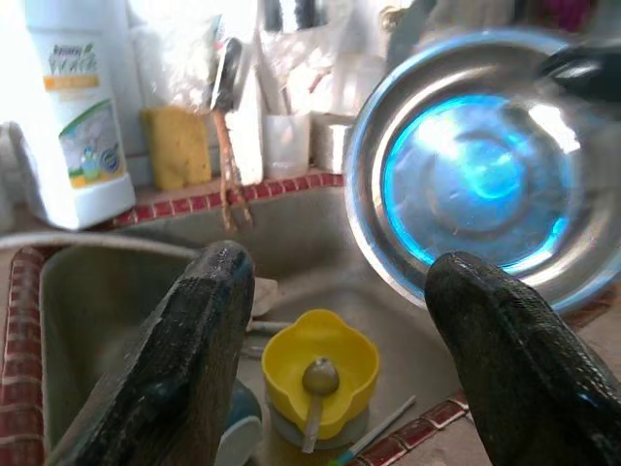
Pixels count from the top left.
1. For the log: distance between the surface at column 511, row 352 and the surface at column 576, row 77, in cm? No need to be exact.
18
2. what depth is the surface at column 19, row 48 at
[cm] No need to be exact.
29
3. what is distance of the surface at column 576, row 77 to the camera
[cm] No need to be exact.
18
4. Compute the norm of the vector from the surface at column 401, row 180 to the surface at column 550, row 240. [cm] No need to be exact.
9
5. Of the two, the surface at column 106, row 267 and the surface at column 321, row 189, which one is farther back?
surface at column 321, row 189
6. Tell me whether the surface at column 511, row 352 is closer to the camera than the surface at column 550, row 240. True or false?
True
7. What's the depth to the surface at column 401, row 180, in cm? No need to be exact.
24
